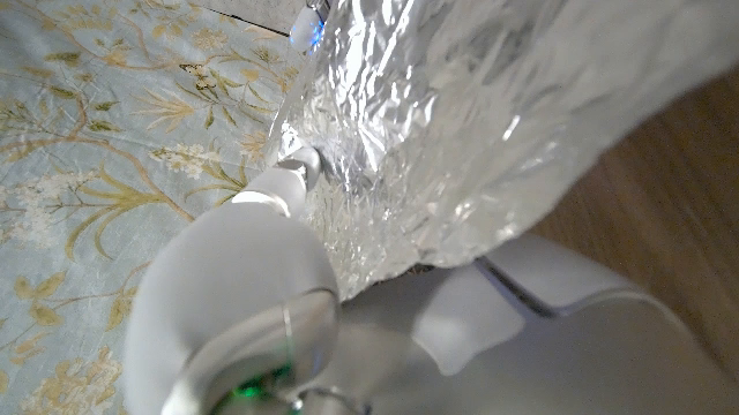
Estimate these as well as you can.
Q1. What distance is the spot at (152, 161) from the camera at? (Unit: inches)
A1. 17.3

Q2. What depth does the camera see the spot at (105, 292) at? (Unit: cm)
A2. 32.9

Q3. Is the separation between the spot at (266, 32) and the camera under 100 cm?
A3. yes

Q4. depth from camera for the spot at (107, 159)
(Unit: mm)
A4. 408

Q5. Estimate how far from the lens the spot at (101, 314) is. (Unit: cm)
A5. 31.7

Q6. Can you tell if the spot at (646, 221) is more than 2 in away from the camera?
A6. yes

